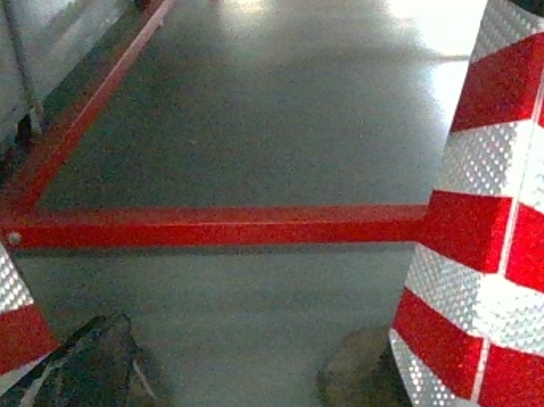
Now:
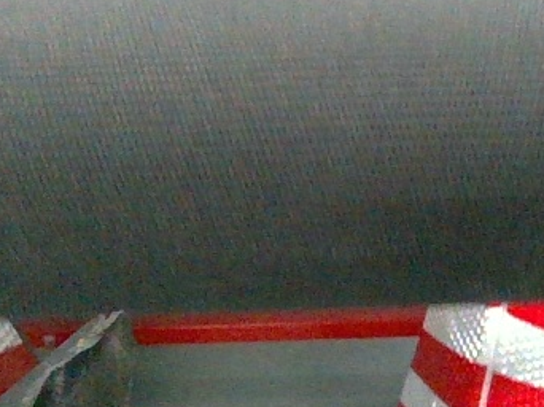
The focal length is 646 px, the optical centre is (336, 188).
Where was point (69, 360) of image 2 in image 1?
on the gripper
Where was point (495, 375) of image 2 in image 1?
[522, 207]
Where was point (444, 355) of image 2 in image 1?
[459, 204]
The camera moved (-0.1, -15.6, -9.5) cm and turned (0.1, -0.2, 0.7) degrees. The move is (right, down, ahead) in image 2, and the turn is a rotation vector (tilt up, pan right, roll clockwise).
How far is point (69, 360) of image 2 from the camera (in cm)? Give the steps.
In image 1: it moves with the camera, so can't triangulate
Depth ≈ 8.3 cm
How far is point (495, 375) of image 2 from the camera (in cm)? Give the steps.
In image 1: (522, 207)
Lens distortion: small
With the camera's turn undone = (522, 207) rotated by (-0.1, 0.2, -0.7) degrees = (525, 206)
Parallax in y = 206 - 375 = -169 px
Pixels from centre = 206 - 188 = 18 px
Depth = (focal length × move down - pixels from centre × move ahead) / parallax = (646 × (-15.6) - 18 × (-9.5)) / (-169) = (-10077.6 - (-171)) / (-169) = -9906.6 / (-169) = 58.6 cm
